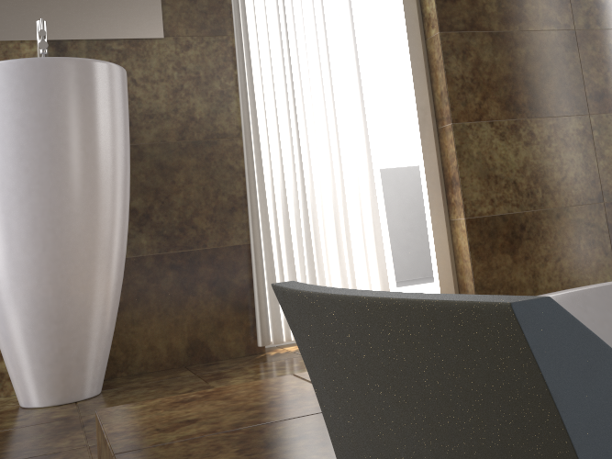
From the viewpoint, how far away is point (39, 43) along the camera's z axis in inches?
91.7

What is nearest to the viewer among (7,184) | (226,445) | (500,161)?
(226,445)

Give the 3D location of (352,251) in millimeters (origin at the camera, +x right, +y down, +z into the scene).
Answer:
(163, 73, 2791)

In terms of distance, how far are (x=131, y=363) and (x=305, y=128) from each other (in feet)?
3.05

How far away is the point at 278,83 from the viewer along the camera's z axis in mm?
2706

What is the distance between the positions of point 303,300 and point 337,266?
2253mm

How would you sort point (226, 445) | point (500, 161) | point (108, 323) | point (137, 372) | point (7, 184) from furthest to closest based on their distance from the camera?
point (500, 161) > point (137, 372) > point (108, 323) > point (7, 184) > point (226, 445)

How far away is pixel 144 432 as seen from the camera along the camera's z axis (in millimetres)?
1154

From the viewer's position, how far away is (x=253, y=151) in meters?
2.70

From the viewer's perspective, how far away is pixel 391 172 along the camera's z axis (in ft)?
18.6

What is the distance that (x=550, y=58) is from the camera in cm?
310

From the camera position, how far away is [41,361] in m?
2.16

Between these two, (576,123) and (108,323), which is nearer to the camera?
(108,323)

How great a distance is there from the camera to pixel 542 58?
10.2 ft

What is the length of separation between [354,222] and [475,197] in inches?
19.7

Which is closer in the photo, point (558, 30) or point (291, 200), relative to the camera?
point (291, 200)

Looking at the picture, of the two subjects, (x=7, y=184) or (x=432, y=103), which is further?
(x=432, y=103)

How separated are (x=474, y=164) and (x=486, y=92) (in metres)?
0.29

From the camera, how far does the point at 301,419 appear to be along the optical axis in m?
1.12

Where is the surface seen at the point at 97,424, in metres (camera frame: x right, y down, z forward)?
(-0.32, 0.30, 1.32)

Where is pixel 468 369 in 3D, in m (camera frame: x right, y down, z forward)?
(0.07, 0.06, 0.33)

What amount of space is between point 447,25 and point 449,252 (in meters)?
0.87

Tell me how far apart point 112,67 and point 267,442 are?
4.85 feet
